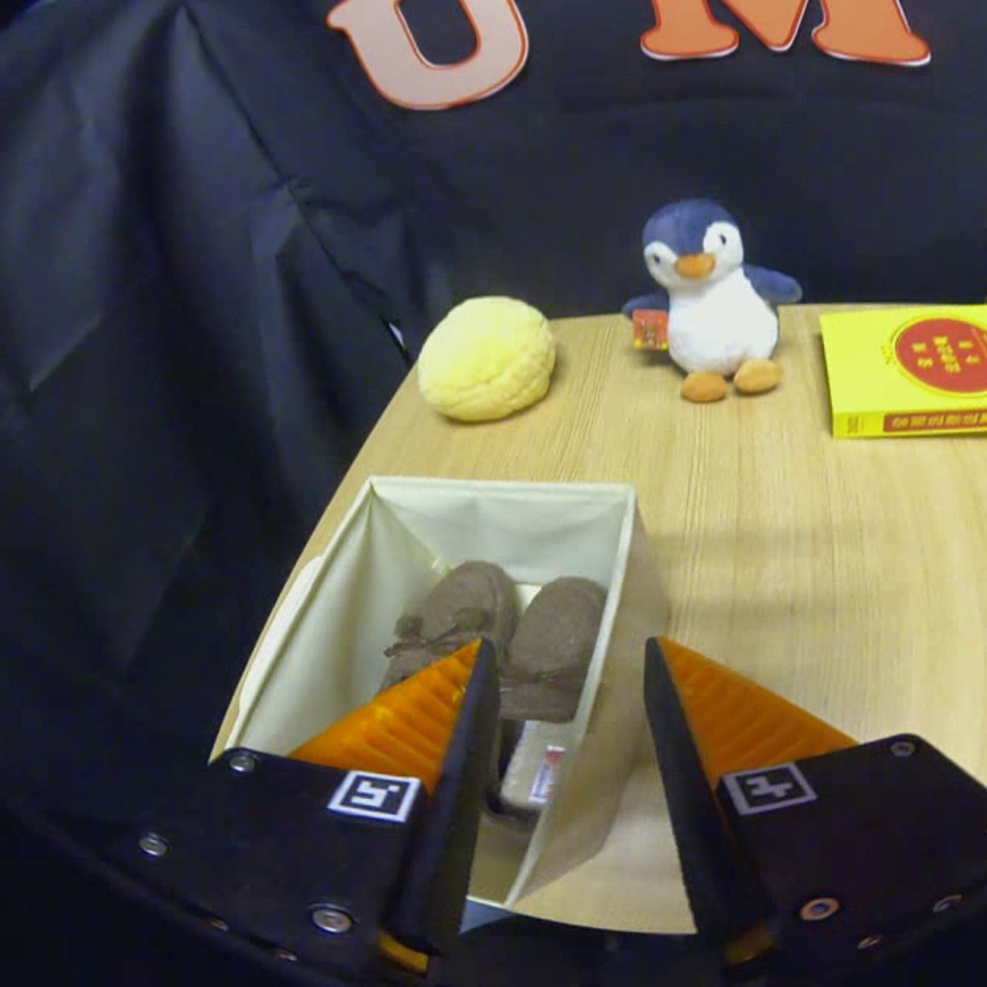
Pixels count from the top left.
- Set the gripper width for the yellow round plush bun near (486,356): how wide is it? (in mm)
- Best guess: 152 millimetres.
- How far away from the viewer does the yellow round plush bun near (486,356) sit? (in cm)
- The depth is 54.0 centimetres.
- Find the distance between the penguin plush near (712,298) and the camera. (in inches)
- It's roughly 19.4 inches from the lens.
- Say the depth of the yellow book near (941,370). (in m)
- Approximately 0.421 metres.
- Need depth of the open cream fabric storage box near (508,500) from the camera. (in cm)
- 31.2 centimetres or so.
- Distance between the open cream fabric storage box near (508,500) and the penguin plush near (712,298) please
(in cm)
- Around 32.8 centimetres, point to point.
